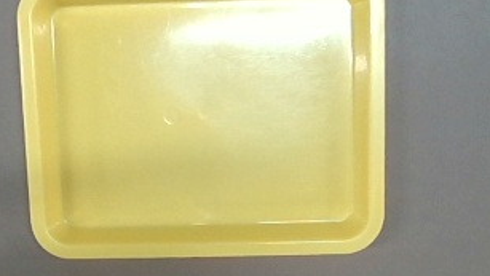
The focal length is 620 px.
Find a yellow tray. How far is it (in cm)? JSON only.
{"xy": [205, 104], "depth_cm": 59.0}
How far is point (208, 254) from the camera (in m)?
0.58
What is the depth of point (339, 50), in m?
0.58
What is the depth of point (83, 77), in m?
0.59
